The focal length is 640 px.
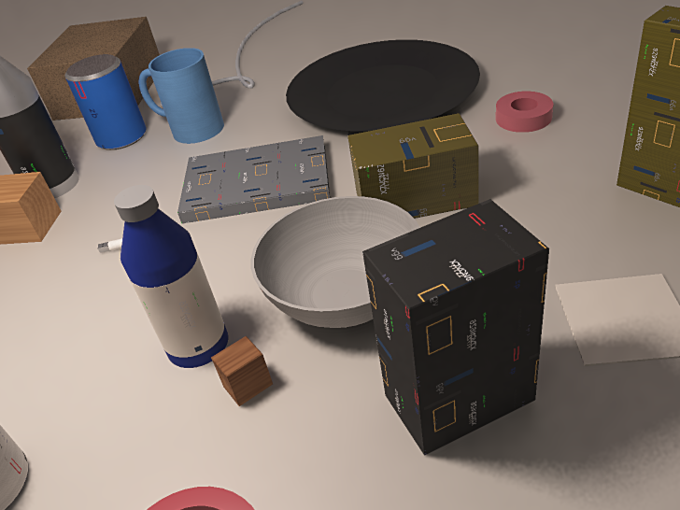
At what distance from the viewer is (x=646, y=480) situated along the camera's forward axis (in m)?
0.43

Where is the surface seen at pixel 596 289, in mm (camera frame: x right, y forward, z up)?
(226, 567, -30)

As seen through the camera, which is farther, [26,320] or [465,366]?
[26,320]

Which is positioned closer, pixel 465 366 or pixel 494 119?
pixel 465 366

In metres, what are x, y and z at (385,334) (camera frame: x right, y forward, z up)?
(0.031, 0.442, -0.055)

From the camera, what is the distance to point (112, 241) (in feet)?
2.34

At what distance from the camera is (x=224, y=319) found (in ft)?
1.99

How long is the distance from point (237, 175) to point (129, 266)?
29.4 centimetres

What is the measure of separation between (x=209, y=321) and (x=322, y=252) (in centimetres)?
14.3

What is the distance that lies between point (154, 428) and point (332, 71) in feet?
2.03

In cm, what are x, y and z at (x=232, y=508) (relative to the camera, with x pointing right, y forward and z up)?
(-7.3, 43.4, -17.2)

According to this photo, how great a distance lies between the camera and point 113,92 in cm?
84.6

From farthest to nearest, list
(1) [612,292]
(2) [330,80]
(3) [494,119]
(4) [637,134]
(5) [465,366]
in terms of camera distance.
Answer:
1. (2) [330,80]
2. (3) [494,119]
3. (4) [637,134]
4. (1) [612,292]
5. (5) [465,366]

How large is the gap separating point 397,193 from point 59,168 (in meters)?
0.44

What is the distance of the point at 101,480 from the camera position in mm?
493

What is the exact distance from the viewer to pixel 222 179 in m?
0.77

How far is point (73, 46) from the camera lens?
981 millimetres

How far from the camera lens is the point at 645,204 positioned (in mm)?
647

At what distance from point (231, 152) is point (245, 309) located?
0.890 feet

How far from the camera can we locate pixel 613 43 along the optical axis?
0.92 m

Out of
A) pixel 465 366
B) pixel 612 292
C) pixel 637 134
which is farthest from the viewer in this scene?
pixel 637 134

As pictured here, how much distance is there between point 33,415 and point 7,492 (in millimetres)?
86
